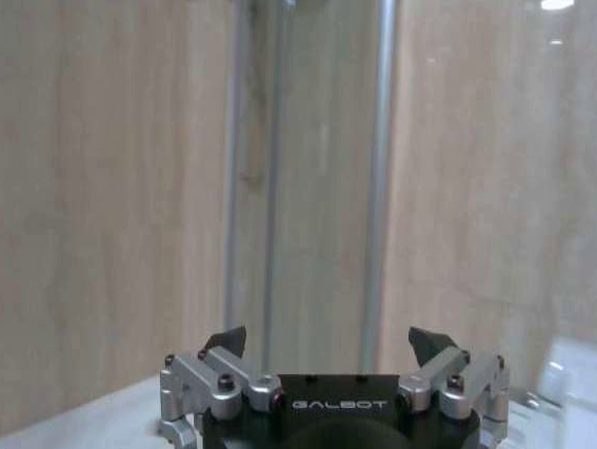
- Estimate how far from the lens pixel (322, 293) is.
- ~84.3 cm.
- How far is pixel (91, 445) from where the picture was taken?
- ~79.0 cm.
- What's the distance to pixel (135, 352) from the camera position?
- ~96.3 cm.
